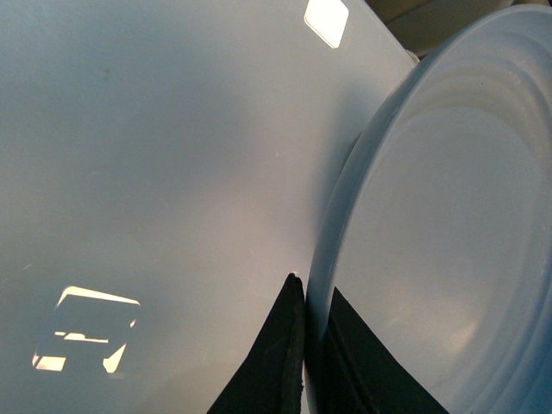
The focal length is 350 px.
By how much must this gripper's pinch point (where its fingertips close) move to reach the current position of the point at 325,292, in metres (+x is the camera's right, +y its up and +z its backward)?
(0.003, 0.002, 0.019)

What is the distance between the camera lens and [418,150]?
0.128m

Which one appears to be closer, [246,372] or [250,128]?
[246,372]

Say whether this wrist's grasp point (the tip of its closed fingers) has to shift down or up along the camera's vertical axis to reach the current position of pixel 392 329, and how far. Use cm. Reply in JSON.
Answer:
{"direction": "down", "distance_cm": 2.5}

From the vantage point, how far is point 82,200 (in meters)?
0.305

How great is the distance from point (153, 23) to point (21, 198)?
0.692 ft

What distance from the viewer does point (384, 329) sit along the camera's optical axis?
0.432 feet

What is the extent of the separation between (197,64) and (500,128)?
1.046ft

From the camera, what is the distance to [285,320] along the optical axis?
0.078 meters

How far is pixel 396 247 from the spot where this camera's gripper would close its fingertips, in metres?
0.046

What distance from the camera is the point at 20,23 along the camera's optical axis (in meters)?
0.271

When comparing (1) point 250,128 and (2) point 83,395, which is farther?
(1) point 250,128

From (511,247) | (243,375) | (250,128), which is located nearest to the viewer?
(243,375)

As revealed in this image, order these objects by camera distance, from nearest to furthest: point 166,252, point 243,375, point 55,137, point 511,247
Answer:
1. point 243,375
2. point 511,247
3. point 55,137
4. point 166,252

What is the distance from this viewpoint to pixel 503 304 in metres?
0.179

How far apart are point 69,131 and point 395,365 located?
0.321 meters

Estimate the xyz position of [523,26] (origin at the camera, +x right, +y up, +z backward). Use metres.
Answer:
(0.088, 0.066, -0.121)

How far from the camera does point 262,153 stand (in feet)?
1.409

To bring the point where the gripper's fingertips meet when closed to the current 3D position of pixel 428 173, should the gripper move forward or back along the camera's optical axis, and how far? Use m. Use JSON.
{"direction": "forward", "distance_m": 0.031}

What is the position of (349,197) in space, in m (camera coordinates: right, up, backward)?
(0.018, 0.003, -0.085)

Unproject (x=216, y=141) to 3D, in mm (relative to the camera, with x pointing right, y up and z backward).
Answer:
(-68, 80, -392)

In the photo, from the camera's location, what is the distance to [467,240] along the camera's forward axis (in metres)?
0.154

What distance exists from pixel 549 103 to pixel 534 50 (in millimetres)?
34

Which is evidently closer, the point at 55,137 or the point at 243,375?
the point at 243,375

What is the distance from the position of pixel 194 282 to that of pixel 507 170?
0.303 metres

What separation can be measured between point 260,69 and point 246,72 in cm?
2.3

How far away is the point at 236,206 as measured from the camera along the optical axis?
40.6cm
